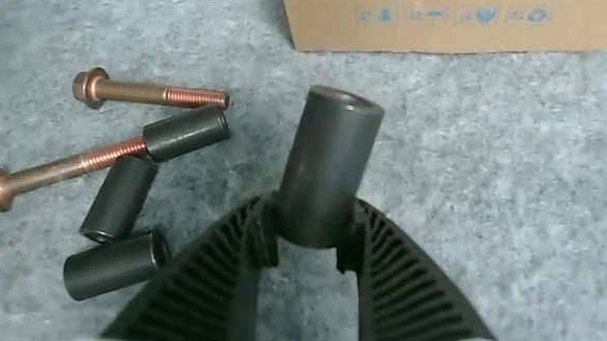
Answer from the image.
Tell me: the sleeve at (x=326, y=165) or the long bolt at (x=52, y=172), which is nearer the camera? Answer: The sleeve.
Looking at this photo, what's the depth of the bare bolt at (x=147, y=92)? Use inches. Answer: 8.9 inches.
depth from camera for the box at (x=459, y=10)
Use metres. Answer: 0.211 metres.
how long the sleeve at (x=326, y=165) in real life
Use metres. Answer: 0.038 metres.
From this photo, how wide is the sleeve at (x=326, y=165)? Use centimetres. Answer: 1.8 centimetres.
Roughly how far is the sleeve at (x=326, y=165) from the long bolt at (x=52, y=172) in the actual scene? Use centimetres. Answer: 15.7 centimetres.
